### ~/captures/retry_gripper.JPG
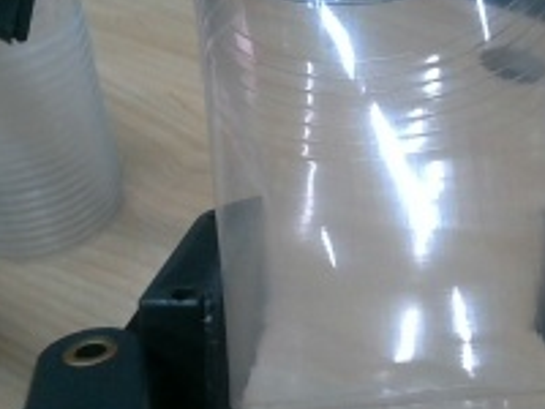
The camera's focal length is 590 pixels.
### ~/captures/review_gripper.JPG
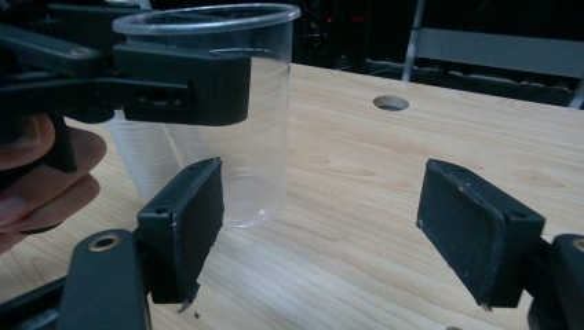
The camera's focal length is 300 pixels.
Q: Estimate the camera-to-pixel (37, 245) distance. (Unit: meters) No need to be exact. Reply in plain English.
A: 0.25 m or so.
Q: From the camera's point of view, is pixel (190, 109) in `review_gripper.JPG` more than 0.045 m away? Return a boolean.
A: true
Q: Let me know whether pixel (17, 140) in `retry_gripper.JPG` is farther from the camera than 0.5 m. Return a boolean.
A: false
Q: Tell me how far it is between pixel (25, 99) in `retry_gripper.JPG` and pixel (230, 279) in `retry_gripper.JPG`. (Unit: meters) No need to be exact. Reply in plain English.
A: Just about 0.17 m.
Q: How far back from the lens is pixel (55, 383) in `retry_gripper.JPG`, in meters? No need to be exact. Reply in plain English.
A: Somewhere near 0.07 m.
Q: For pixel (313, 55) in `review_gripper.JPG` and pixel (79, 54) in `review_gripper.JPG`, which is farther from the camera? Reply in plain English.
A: My answer is pixel (313, 55) in `review_gripper.JPG`.
